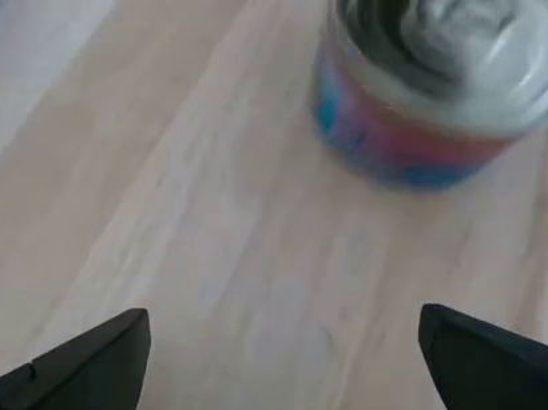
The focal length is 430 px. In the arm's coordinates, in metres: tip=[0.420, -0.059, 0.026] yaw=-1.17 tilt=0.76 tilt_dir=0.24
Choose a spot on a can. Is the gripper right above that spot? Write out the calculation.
Can: at (452, 74)
Going straight down, the gripper lands at: (262, 342)
Offset right in the image ~ 0.051 m
Offset up in the image ~ 0.071 m
Image right, in the arm's axes = (cos(yaw), sin(yaw)) = (cos(-1.17), sin(-1.17)) = (0.390, -0.921)
Image up, in the arm's axes = (-sin(yaw), cos(yaw)) = (0.921, 0.390)
Move = offset right * image right + offset up * image up = 0.051 * (0.390, -0.921) + 0.071 * (0.921, 0.390) = (0.085, -0.019) m
New position = tip + move = (0.420, -0.059) + (0.085, -0.019) = (0.505, -0.078) m
Distance to move = sqrt(0.085**2 + (-0.019)**2) = 0.087 m
Lined up (within 0.02 m)? 0.087 >= 0.02, so no
